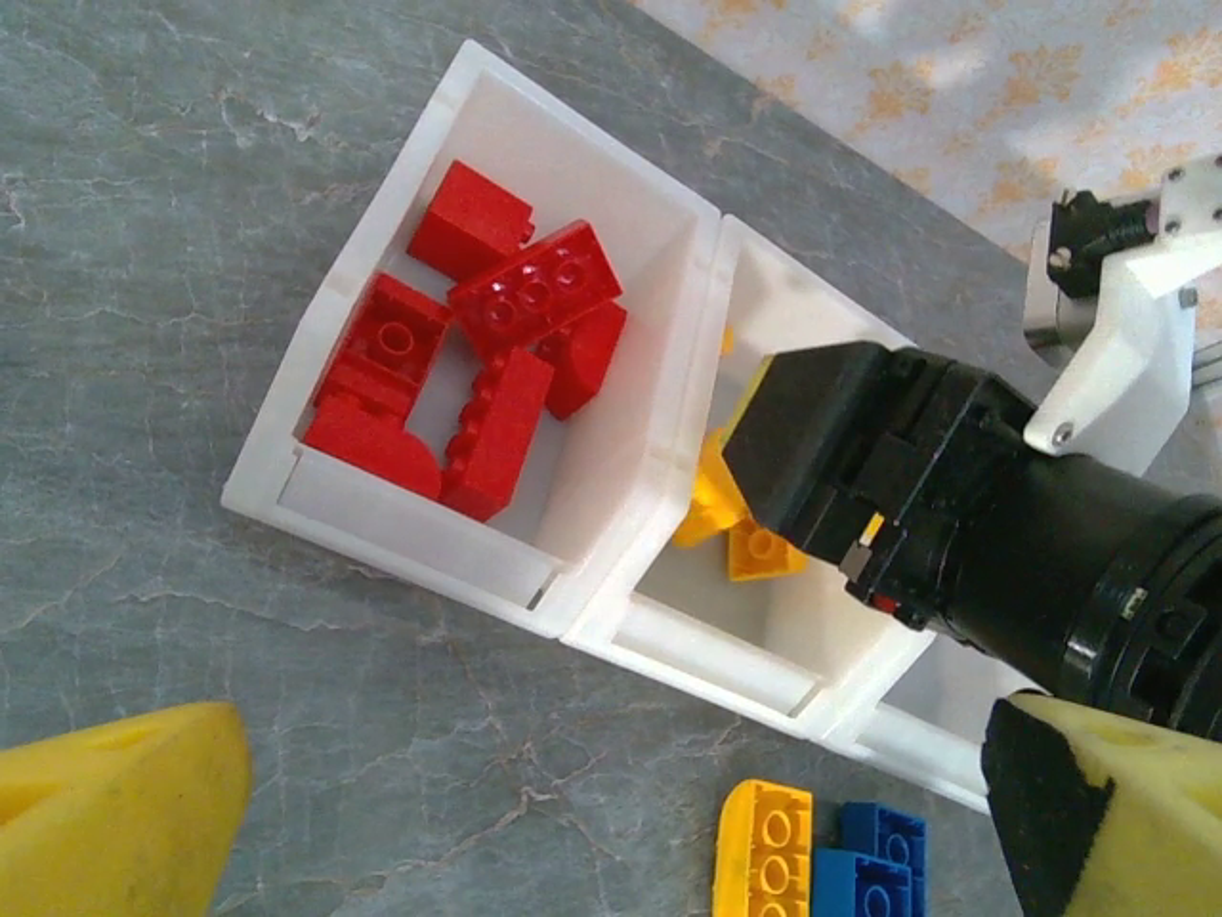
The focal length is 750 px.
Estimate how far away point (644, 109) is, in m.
0.441
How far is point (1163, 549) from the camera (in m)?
0.153
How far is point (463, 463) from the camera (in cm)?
26.9
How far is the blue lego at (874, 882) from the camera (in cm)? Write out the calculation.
Actual size ≈ 3.8 cm
Edges: (814, 882), (909, 882)
Size in pixels = 909 - 814 = 95 px
Distance = focal length * actual size / size in pixels = 750 * 3.8 / 95 = 30.0 cm
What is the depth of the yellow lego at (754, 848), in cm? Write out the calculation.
Actual size ≈ 3.8 cm
Edges: (716, 847), (809, 850)
Size in pixels = sqrt((809 - 716)^2 + (850 - 847)^2) = 93 px
Distance = focal length * actual size / size in pixels = 750 * 3.8 / 93 = 30.6 cm
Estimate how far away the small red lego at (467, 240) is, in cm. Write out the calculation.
Actual size ≈ 4.3 cm
Edges: (448, 276), (498, 186)
Size in pixels = sqrt((498 - 448)^2 + (276 - 186)^2) = 103 px
Distance = focal length * actual size / size in pixels = 750 * 4.3 / 103 = 31.3 cm
